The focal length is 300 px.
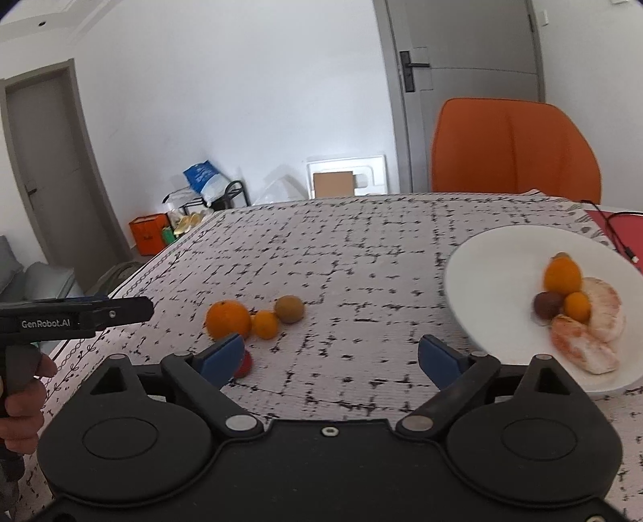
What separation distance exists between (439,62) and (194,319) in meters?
1.610

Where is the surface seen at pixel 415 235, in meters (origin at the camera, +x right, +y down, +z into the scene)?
(0.104, -0.037, 0.355)

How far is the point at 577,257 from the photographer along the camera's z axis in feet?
0.732

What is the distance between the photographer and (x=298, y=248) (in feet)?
1.239

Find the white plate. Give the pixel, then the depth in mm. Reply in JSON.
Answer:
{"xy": [490, 264], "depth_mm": 248}

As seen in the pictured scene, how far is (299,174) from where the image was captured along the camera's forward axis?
1792mm

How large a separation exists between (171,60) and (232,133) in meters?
0.764

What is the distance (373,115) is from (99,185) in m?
2.355

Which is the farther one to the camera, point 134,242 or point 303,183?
point 134,242

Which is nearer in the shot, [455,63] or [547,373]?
[547,373]

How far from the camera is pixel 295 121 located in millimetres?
1609

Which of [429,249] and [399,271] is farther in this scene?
[429,249]

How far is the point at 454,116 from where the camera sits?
1.950 feet

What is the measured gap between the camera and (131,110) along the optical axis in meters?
1.746

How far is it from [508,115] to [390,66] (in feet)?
3.198

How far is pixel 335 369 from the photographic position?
21.3cm

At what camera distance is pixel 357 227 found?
0.399 meters

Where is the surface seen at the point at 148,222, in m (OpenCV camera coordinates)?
(-1.487, -0.354, 2.106)
